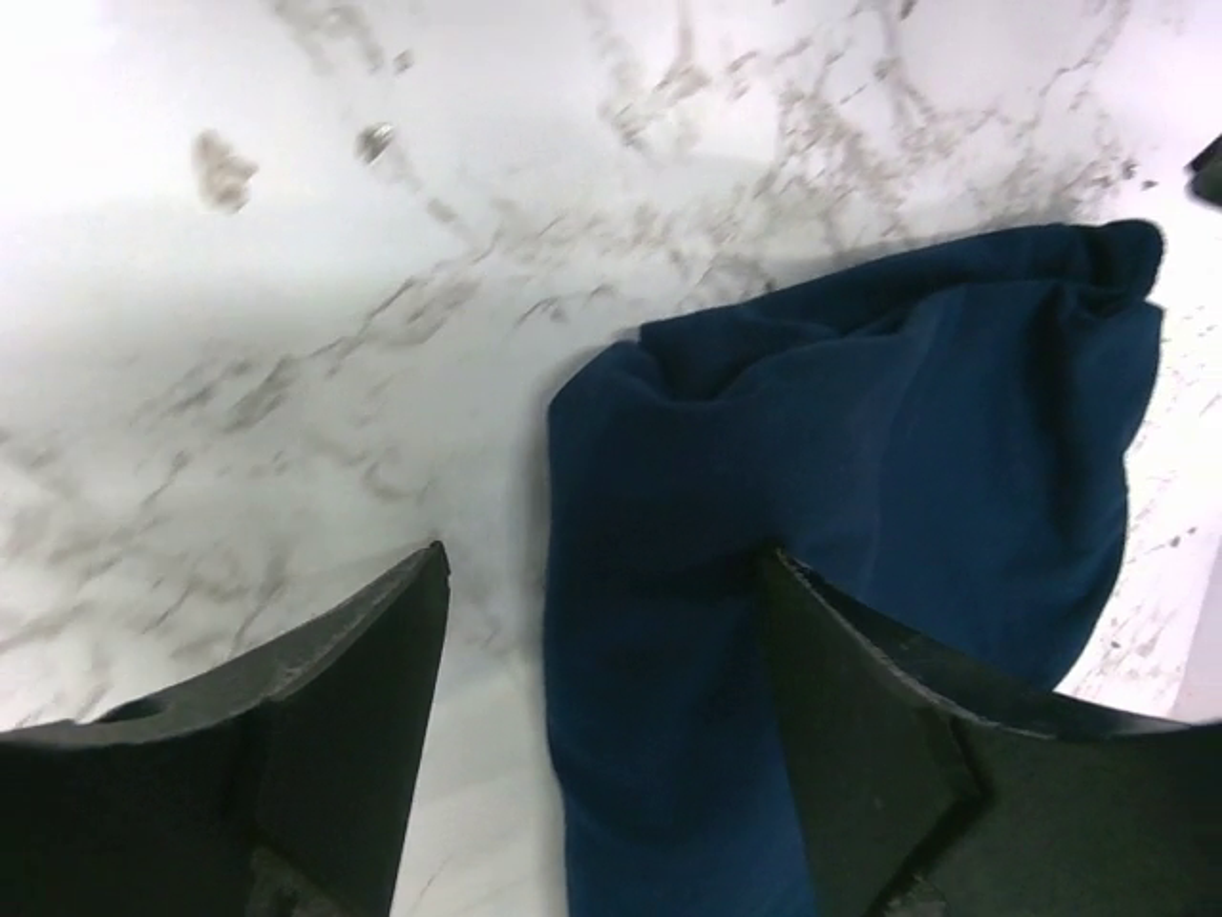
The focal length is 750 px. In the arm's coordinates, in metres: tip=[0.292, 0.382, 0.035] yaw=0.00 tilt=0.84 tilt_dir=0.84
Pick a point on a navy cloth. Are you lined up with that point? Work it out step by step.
Navy cloth: at (913, 419)
Going straight down, the gripper lands at: (579, 553)
Error right in the picture ≈ 0.096 m
Error up in the picture ≈ 0.018 m
Picture right, in the arm's axes = (cos(yaw), sin(yaw)) = (cos(0.00), sin(0.00)) = (1.000, 0.000)
Picture up, in the arm's axes = (-sin(yaw), cos(yaw)) = (0.000, 1.000)
Move = error right × picture right + error up × picture up = 0.096 × (1.000, 0.000) + 0.018 × (0.000, 1.000) = (0.096, 0.018) m
New position = tip + move = (0.292, 0.382) + (0.096, 0.018) = (0.388, 0.400) m
Length of the move = √(0.096² + 0.018²) = 0.098 m
Lined up (within 0.02 m)? 0.098 ≥ 0.02, so no
